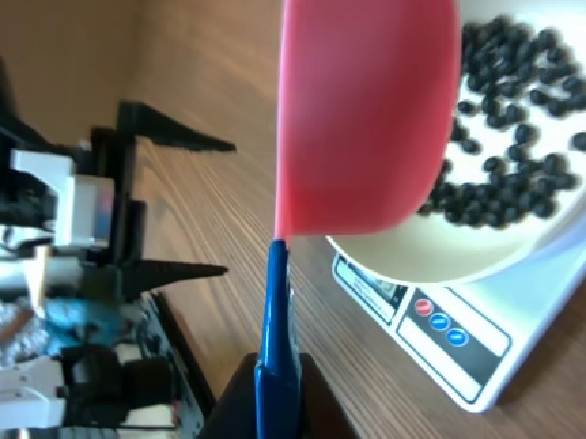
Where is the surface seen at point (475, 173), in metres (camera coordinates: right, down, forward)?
(0.101, -0.026, 0.247)

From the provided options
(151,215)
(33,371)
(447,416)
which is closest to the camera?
(447,416)

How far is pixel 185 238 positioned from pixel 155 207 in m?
0.13

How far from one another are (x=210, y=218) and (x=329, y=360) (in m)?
0.26

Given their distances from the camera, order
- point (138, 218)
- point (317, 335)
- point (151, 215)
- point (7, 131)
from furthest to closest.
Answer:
point (151, 215) → point (317, 335) → point (138, 218) → point (7, 131)

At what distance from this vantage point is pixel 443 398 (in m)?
0.30

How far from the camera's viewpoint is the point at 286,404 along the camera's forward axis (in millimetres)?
68

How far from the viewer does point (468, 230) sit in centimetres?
24.3

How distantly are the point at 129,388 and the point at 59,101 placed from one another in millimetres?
576

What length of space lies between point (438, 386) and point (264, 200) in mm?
254

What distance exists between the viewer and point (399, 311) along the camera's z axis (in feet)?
1.02

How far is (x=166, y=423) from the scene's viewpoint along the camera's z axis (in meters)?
0.55

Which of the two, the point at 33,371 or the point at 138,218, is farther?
the point at 33,371

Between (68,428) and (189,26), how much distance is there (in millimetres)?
550

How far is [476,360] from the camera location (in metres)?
0.26

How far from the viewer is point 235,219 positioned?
52.1 cm

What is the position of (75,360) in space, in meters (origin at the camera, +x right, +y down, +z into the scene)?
(-0.250, 0.162, 0.499)

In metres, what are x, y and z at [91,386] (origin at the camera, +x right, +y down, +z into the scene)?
(-0.223, 0.185, 0.483)

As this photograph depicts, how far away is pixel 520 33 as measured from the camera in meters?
0.22

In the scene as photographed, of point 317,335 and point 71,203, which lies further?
point 317,335

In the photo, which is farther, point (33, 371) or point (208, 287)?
point (208, 287)

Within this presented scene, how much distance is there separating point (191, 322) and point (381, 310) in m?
0.36

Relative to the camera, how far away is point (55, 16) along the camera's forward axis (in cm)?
74.8
